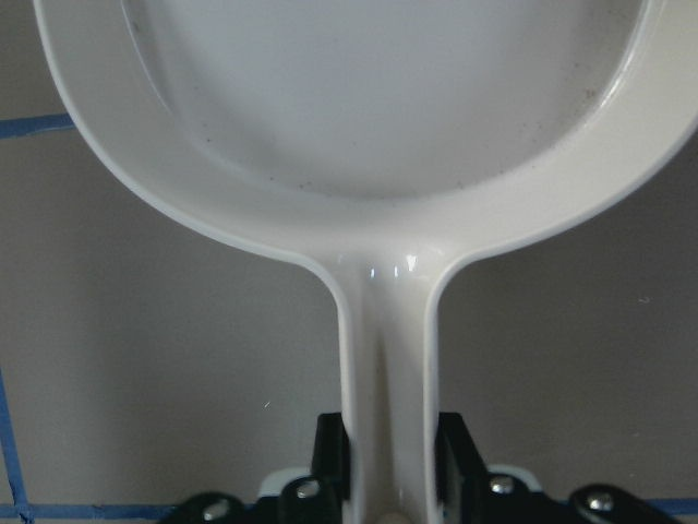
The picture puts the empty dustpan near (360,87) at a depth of 20.5 cm.
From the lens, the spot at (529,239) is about 15.5 cm away.
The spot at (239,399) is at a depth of 28.8 cm.
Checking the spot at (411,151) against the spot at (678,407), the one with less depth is the spot at (411,151).
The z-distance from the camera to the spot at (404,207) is 19.6 cm.
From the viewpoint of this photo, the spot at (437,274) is 15.7 cm away.
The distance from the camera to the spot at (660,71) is 17.6 cm.
